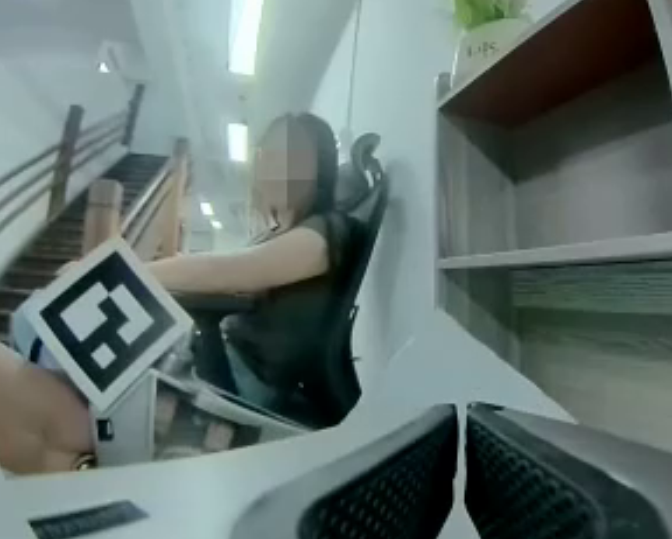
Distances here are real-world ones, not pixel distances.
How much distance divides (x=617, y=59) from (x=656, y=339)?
297 millimetres

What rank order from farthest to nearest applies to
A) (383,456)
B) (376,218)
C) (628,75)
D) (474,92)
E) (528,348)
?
(376,218) > (528,348) > (474,92) > (628,75) > (383,456)

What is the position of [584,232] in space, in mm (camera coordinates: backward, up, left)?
(-330, 38, -279)

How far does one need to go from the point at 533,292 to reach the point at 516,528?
15.39 inches

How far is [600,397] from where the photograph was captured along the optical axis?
0.307 m

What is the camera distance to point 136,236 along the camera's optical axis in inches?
113.80

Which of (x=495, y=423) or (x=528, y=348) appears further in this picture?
(x=528, y=348)

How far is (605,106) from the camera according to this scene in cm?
28.8

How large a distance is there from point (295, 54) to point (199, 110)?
5.158 feet

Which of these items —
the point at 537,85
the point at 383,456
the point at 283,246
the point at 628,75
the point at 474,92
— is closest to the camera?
the point at 383,456

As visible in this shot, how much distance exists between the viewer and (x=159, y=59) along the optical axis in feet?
9.204

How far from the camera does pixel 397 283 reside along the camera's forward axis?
0.881m

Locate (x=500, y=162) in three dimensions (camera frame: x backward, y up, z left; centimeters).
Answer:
(-44.7, 15.4, -22.8)

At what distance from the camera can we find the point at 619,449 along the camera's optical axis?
0.199 feet

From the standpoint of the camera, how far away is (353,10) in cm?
170.0

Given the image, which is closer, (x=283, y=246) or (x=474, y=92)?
(x=474, y=92)

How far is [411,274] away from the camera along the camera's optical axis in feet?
2.623

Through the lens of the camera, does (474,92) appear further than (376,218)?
No

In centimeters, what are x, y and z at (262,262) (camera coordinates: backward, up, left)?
(-68.3, 1.2, 13.6)

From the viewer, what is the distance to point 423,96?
2.553 ft

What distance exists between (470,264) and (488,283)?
0.104 meters

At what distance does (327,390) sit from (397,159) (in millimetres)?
609

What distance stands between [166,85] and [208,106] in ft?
2.055
